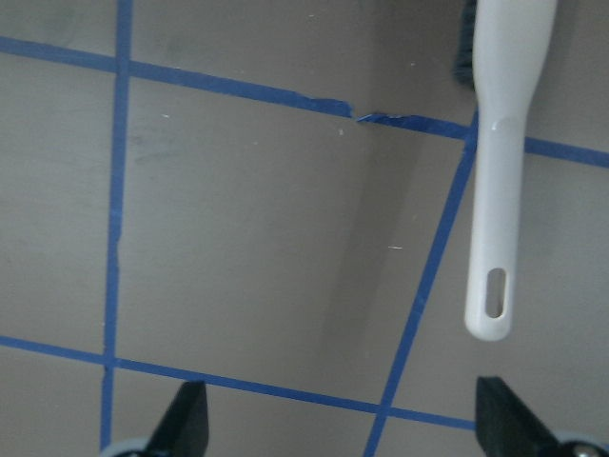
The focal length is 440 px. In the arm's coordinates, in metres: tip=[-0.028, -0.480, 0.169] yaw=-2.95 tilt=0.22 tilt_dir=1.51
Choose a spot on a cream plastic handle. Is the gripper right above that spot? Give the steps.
Cream plastic handle: pixel (512, 30)
Going straight down, the gripper lands at: (336, 237)
Error right in the image ≈ 0.088 m
Error up in the image ≈ 0.132 m
Image right, in the arm's axes = (cos(yaw), sin(yaw)) = (cos(-2.95), sin(-2.95)) = (-0.982, -0.190)
Image up, in the arm's axes = (-sin(yaw), cos(yaw)) = (0.190, -0.982)
Move = error right × image right + error up × image up = 0.088 × (-0.982, -0.190) + 0.132 × (0.190, -0.982) = (-0.061, -0.146) m
Target = tip + move = (-0.028, -0.480) + (-0.061, -0.146) = (-0.089, -0.626) m
Distance to move = √((-0.061)² + (-0.146)²) = 0.158 m
Lined up (within 0.02 m)? 0.158 ≥ 0.02, so no
